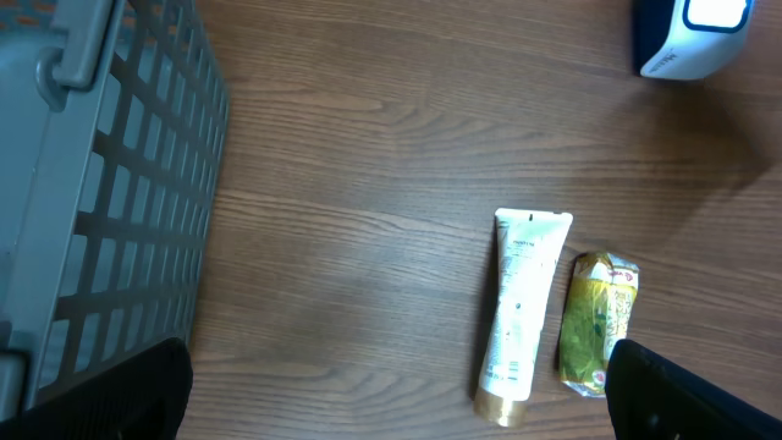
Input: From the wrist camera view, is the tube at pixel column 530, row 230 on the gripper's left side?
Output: no
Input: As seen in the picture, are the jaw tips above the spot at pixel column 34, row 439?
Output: yes
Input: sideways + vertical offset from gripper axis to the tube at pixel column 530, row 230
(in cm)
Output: right: 13.9 centimeters / down: 11.2 centimeters
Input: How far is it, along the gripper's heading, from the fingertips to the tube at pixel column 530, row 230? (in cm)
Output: 28.5 centimeters
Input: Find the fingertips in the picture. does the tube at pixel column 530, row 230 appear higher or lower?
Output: higher
